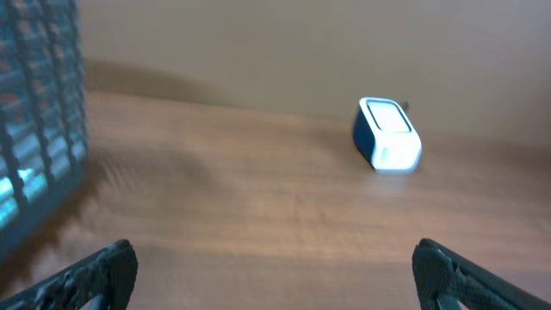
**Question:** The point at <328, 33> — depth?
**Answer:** Roughly 54.4 cm.

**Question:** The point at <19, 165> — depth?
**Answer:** Roughly 24.3 cm.

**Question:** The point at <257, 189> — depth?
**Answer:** Roughly 39.1 cm.

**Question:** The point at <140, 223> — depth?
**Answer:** Roughly 30.9 cm.

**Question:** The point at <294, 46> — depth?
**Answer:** Roughly 55.5 cm.

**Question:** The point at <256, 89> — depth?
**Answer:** Roughly 60.1 cm.

